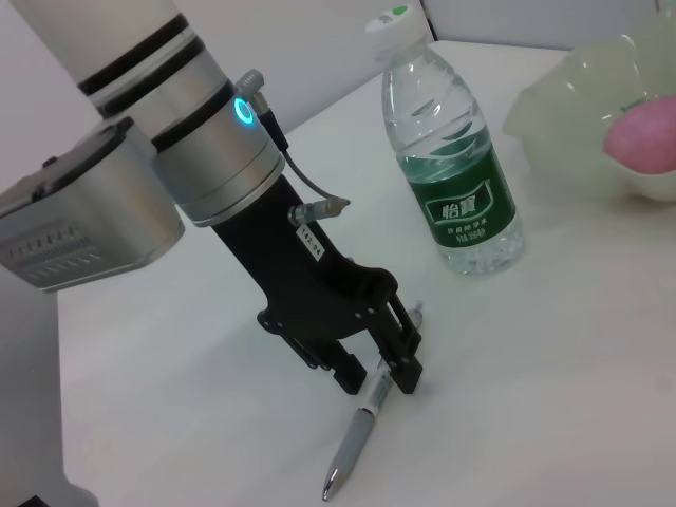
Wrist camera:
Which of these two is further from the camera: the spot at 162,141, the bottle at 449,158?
The farther one is the bottle at 449,158.
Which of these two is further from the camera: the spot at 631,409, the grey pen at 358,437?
The farther one is the grey pen at 358,437.
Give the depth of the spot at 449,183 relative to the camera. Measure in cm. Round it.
39 cm or so.
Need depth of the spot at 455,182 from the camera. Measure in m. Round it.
Around 0.39 m.
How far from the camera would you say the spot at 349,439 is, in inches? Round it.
Roughly 14 in from the viewpoint.
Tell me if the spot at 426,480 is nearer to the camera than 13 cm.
no
